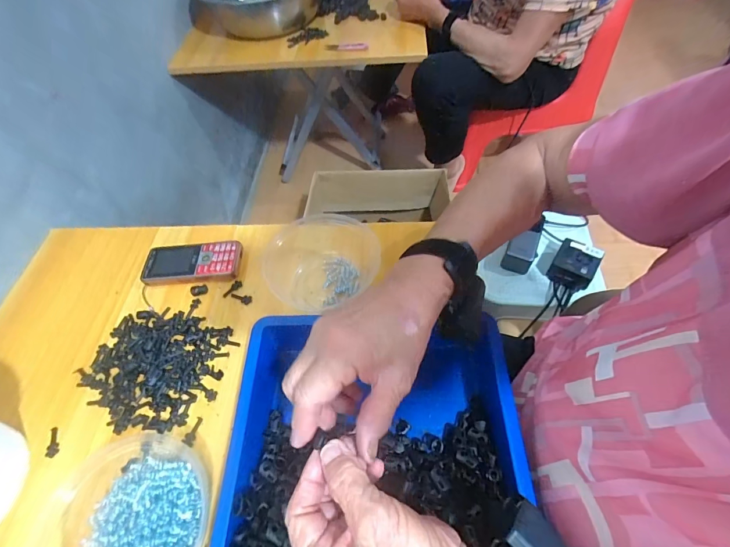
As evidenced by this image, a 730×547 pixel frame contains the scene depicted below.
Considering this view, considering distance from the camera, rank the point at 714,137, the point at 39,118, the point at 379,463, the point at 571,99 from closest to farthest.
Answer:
the point at 714,137 < the point at 379,463 < the point at 39,118 < the point at 571,99

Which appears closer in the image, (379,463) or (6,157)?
(379,463)

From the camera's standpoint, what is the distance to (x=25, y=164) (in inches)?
20.73

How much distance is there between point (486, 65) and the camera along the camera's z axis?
763 mm

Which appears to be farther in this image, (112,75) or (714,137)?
(112,75)

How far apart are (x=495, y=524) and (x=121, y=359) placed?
0.426m

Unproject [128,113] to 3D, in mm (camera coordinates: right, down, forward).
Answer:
(-491, -332, 757)

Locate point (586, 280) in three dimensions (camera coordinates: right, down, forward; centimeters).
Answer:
(41.4, 1.4, 68.3)

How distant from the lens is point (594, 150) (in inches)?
11.47

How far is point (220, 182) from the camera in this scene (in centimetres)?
112.2

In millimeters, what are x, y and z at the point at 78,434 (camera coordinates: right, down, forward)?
(-306, 172, 390)

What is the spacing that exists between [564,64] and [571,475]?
95.5 cm

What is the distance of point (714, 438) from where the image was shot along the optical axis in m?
0.197

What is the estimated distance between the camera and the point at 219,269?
0.475 meters

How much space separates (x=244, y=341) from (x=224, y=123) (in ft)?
3.216

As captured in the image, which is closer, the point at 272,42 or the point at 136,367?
the point at 136,367

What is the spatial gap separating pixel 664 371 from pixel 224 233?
504 millimetres

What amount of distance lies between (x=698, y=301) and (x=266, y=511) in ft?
1.137

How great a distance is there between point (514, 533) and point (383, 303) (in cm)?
16.7

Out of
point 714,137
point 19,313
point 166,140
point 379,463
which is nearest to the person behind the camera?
point 714,137

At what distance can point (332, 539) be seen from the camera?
0.232 meters

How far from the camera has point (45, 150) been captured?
561 millimetres

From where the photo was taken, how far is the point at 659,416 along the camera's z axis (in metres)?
0.221
